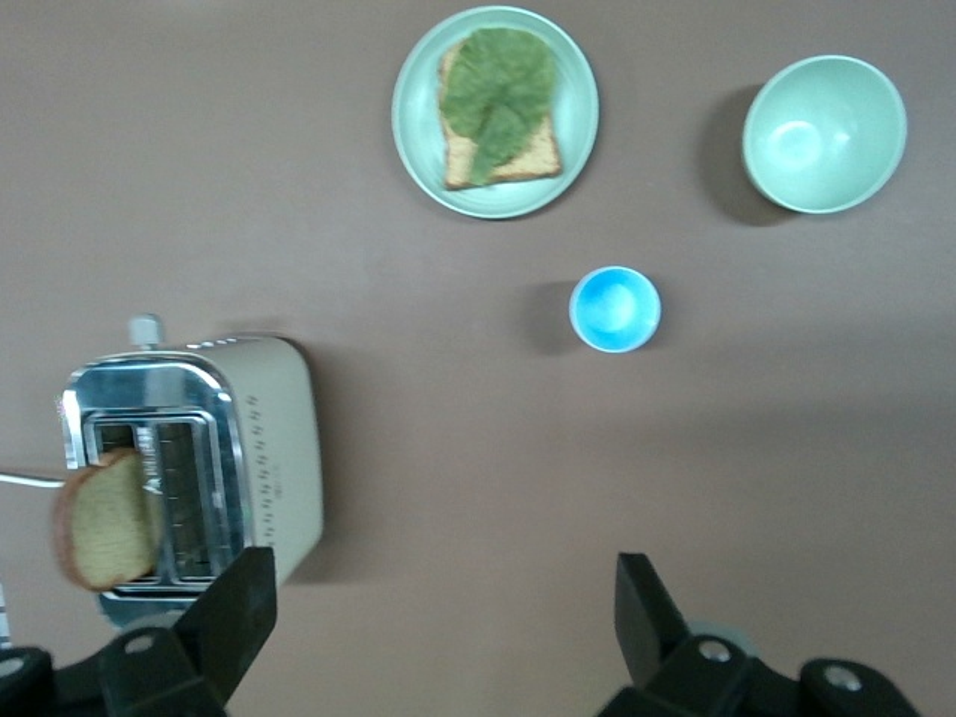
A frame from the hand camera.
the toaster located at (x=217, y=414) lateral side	left
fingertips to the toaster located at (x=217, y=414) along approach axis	30 cm
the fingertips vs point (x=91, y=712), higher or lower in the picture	higher
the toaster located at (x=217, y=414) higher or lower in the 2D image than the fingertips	higher
